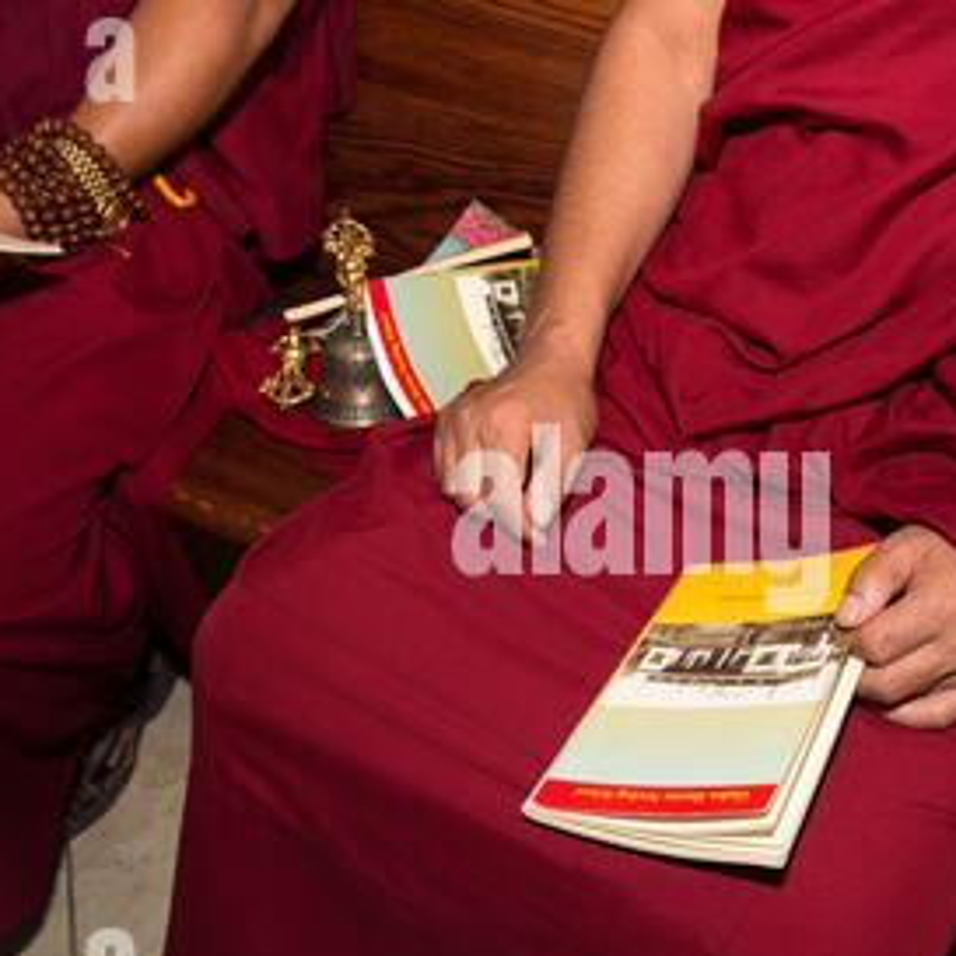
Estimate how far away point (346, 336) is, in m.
1.274
